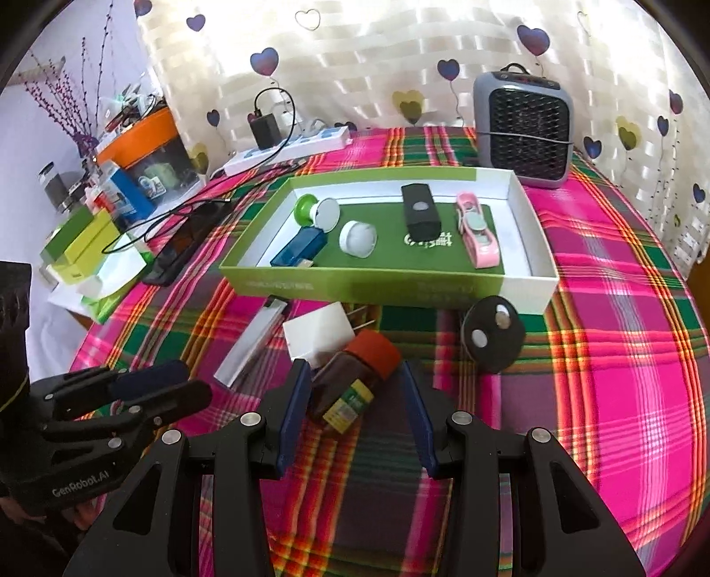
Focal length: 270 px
dist pixel (363, 244) to the white charger at (318, 333) in centimeters?
Around 8.4 cm.
dist pixel (546, 434) to the silver lighter at (253, 342) in centimeters?
Around 17.4 cm.
dist the red cap at (376, 353) to the grey fan heater at (524, 128) in centimeters?
Around 26.8 cm.
dist the black disc at (492, 337) to pixel (226, 270) in centimeters?
Around 19.1 cm.
dist pixel (233, 352) to pixel (315, 119) in centimeters?
Around 46.9 cm.
dist pixel (440, 182) to pixel (526, 306) in centimeters?
Around 15.5 cm.
Quick one: the silver lighter at (253, 342) nearer the lens than the red cap at (376, 353)? (yes/no)
No.
What's the range from the camera to the white charger at (318, 333) in centimeters?
Around 15.8 cm.
